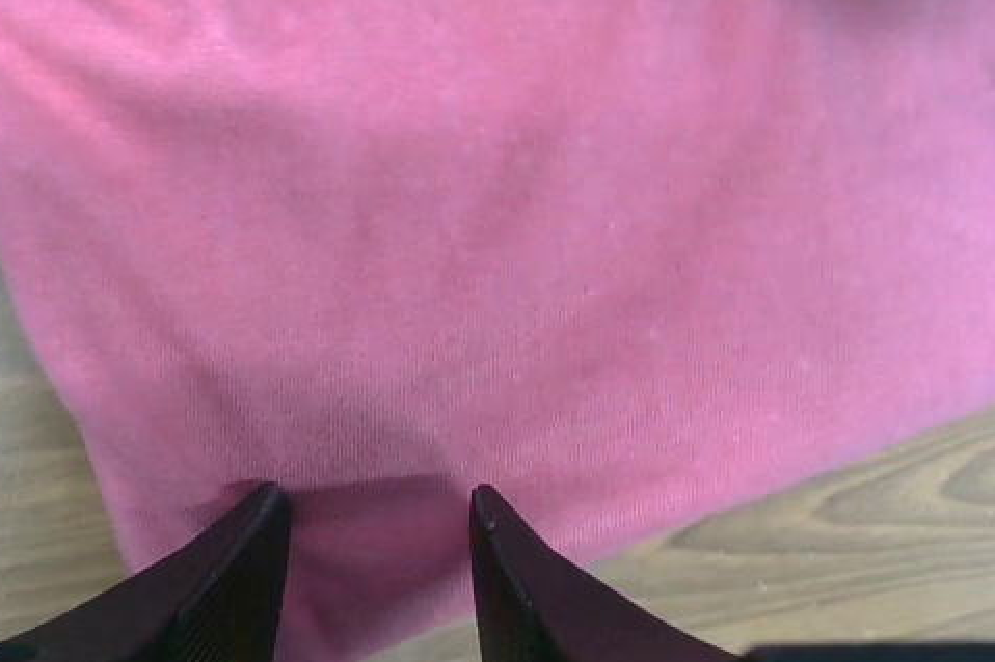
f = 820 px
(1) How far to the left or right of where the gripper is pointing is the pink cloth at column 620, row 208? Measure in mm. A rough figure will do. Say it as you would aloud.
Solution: right forty-nine millimetres
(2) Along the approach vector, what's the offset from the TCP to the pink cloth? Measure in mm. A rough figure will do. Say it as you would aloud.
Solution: fifty-three millimetres
